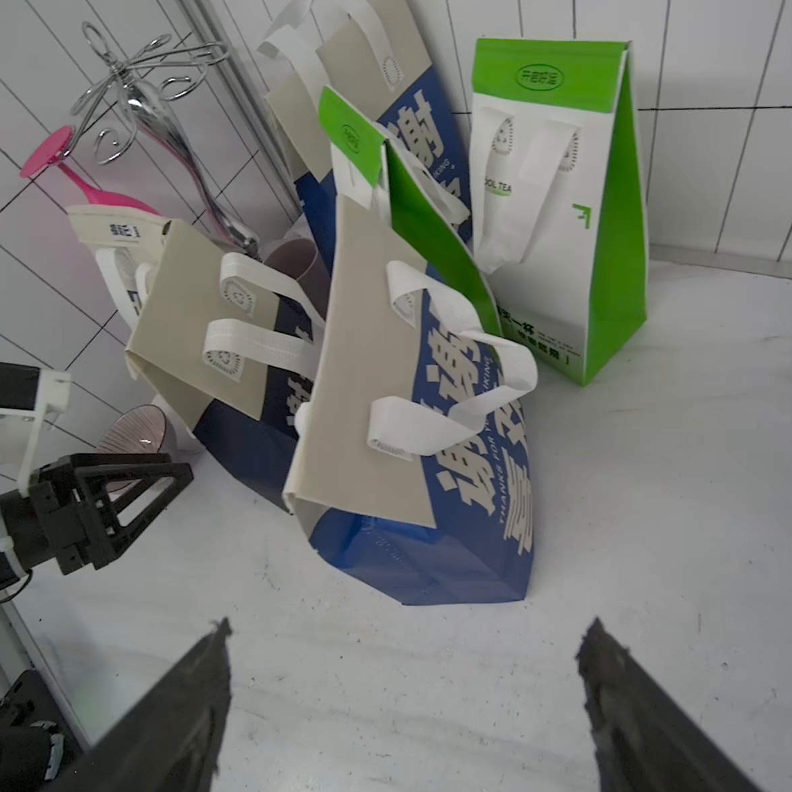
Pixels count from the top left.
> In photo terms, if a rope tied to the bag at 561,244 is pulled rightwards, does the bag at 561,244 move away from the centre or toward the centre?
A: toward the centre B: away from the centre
B
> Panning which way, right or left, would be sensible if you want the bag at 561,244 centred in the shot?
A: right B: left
A
